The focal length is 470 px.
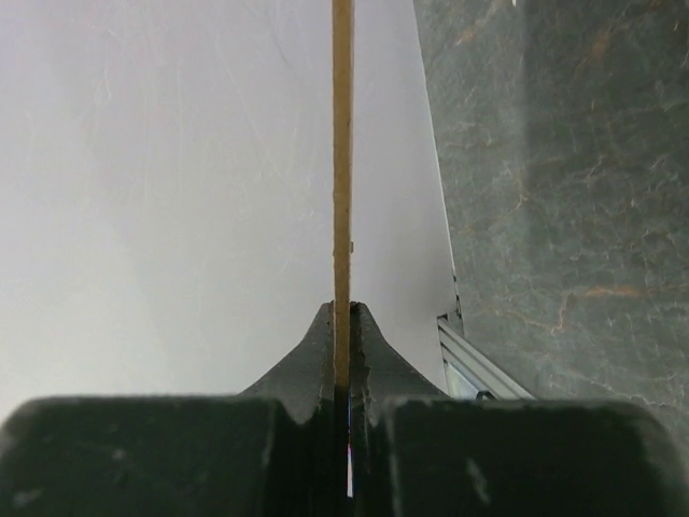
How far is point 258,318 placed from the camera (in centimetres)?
65.2

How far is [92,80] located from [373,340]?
0.559m

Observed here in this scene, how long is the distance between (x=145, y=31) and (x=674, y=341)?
23.21 inches

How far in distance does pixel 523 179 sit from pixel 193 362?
1.590ft

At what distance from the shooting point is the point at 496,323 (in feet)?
1.759

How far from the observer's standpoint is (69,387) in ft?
1.992

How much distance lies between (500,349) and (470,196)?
184mm

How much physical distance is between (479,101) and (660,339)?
0.259 metres

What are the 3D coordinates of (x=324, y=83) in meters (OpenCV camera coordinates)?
(-0.025, -0.224, 0.595)

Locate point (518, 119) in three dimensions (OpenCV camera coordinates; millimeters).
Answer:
(149, -119, 395)

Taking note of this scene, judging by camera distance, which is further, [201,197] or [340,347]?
[201,197]

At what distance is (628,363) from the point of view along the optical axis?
1.136 feet

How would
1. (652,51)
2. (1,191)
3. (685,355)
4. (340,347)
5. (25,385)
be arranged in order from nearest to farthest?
(340,347)
(652,51)
(685,355)
(1,191)
(25,385)

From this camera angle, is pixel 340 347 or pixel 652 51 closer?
pixel 340 347

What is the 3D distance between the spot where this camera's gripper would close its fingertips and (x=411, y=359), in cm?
61.8

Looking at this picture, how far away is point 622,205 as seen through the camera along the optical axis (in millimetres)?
311

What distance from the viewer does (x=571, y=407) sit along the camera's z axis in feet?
0.108

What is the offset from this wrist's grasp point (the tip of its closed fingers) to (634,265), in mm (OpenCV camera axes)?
(199, -13, 165)

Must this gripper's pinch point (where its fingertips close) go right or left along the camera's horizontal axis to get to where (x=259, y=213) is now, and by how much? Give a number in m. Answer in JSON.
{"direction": "left", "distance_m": 0.111}

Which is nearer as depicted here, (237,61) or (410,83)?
(237,61)

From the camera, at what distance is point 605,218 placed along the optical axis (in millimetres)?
329

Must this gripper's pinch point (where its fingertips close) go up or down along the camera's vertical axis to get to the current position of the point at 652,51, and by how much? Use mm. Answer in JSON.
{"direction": "up", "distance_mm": 135}

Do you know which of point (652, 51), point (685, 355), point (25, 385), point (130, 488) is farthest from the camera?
point (25, 385)

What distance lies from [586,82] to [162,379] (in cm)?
59.8

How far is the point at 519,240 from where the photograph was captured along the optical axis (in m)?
0.444

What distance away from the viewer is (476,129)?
0.463 meters

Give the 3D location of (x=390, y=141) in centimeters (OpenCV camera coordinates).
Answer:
(6.3, -16.0, 63.7)
